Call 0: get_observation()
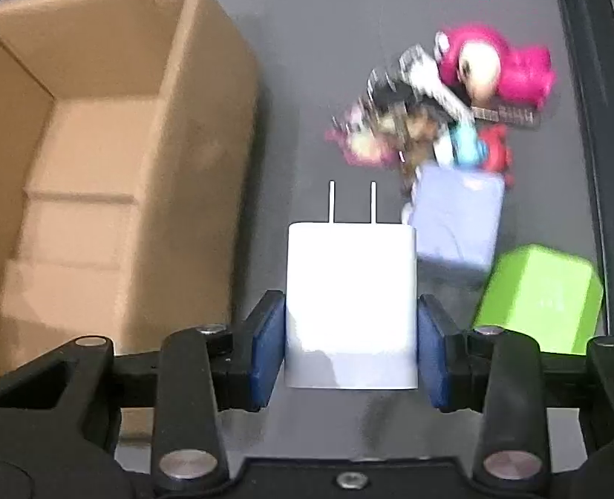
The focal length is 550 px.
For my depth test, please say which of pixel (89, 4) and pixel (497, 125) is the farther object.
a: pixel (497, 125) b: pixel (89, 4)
a
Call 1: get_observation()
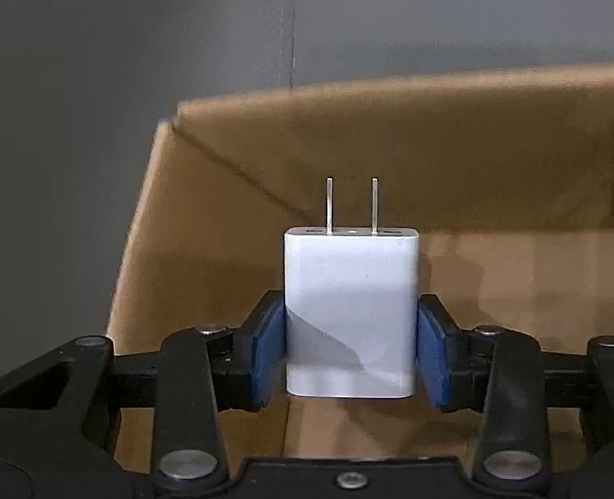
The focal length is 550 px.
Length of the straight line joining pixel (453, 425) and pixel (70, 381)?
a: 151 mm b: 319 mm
a
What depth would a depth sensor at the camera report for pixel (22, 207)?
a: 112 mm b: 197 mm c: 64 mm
b
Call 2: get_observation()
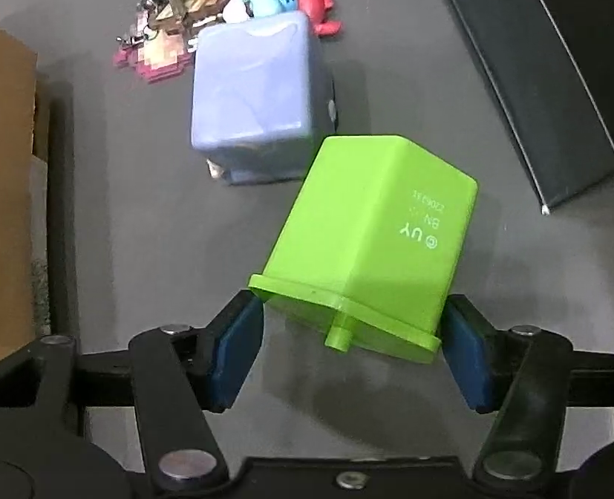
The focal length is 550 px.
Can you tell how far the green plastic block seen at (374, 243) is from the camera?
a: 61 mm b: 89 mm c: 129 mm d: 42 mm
c
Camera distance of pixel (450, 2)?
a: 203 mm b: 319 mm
a
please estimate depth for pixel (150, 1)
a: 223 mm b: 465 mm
a
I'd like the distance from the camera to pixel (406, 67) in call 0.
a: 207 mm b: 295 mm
b
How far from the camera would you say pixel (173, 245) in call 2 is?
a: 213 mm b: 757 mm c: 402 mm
a
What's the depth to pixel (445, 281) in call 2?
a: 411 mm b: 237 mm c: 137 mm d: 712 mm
c
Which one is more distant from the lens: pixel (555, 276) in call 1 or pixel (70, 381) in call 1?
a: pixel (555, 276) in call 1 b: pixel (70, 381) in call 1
a
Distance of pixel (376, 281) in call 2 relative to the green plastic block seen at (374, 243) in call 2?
9 mm
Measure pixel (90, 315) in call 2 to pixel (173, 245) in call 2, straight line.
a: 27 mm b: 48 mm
b
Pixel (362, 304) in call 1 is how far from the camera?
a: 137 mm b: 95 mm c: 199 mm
a
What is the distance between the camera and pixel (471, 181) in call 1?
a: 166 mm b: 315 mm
a
